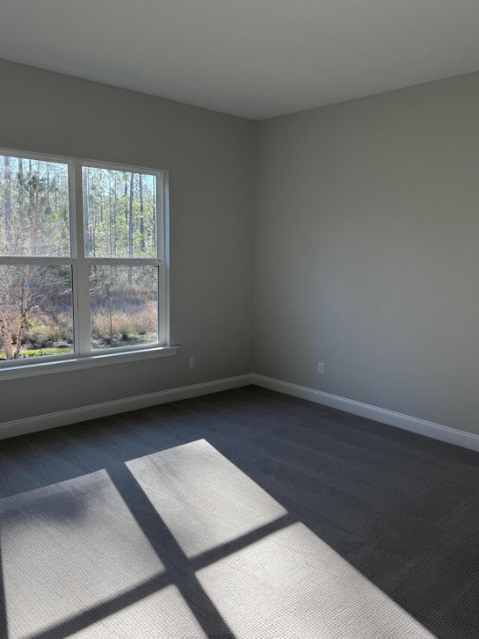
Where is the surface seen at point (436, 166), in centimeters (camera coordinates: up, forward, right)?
(116, 387, 149)

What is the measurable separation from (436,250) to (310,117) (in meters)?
1.78

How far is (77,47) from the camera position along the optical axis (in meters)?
3.34

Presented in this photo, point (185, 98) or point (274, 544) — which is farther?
point (185, 98)

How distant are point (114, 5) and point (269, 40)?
935 millimetres

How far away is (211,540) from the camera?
257 cm

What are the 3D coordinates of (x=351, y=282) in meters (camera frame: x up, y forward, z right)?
(0.33, 4.52, 1.00)

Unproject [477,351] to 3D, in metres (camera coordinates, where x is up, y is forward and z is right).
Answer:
(-0.23, 3.71, 1.75)

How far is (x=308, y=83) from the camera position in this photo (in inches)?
155

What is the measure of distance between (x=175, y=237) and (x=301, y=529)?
9.54 ft

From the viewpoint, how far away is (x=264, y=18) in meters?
2.84

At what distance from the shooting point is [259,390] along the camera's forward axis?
17.5 ft

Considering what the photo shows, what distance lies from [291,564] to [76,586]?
38.1 inches

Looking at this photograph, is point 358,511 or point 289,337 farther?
point 289,337

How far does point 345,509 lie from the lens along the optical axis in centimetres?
289

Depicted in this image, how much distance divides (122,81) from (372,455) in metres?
3.41

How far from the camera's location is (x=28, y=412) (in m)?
3.99

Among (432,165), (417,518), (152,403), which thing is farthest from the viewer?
(152,403)

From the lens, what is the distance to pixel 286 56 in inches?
134

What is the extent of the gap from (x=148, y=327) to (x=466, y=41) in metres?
3.25

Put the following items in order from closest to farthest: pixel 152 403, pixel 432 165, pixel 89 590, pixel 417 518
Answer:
1. pixel 89 590
2. pixel 417 518
3. pixel 432 165
4. pixel 152 403

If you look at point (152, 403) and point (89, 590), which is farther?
point (152, 403)

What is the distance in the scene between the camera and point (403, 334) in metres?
4.16
